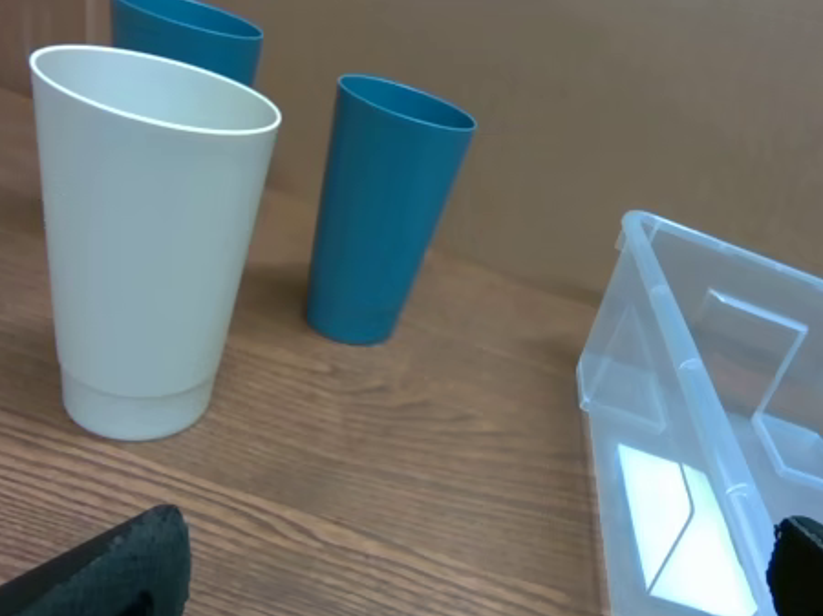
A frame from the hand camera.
what in-plane offset gets the end effector aligned with the blue cup at (x=403, y=132) in the wrist cam view
Give it in cm. No need to be exact. Digits only. Use signs: + is right and down.
-5, -2
What's the forward offset of the blue cup at (x=403, y=132) from the fingertips along the tool axis, in cm? No need to be exact. Digits only.
28
